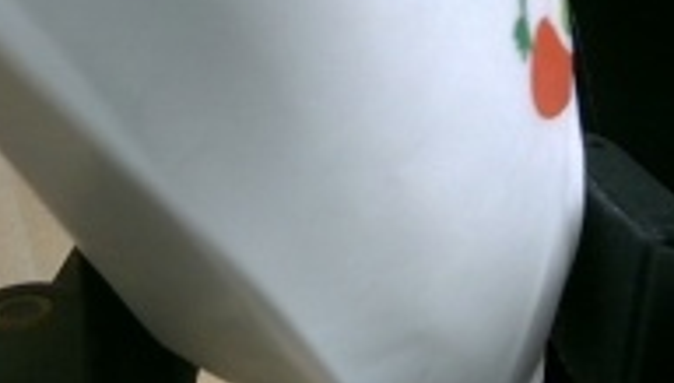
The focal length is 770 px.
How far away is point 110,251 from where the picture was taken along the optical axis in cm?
6.4

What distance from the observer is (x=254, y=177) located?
2.37 inches

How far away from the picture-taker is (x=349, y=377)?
2.85 inches

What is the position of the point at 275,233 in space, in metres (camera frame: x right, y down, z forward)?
(-0.005, 0.003, 0.063)

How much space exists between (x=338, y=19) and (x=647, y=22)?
4.186ft

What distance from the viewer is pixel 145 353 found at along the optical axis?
0.08 m

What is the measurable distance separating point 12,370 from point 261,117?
0.094 feet

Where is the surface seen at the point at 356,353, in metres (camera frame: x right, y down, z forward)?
(0.002, 0.015, 0.072)

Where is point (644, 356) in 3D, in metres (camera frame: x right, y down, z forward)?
(0.031, 0.016, 0.079)

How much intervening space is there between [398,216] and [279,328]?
1.4cm

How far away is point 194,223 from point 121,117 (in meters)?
0.01

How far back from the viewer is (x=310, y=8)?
5.6cm

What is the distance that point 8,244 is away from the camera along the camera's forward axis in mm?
178

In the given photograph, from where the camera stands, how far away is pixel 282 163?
0.199ft

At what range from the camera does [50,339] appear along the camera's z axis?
6.5 cm

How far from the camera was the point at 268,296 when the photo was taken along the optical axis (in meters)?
0.07
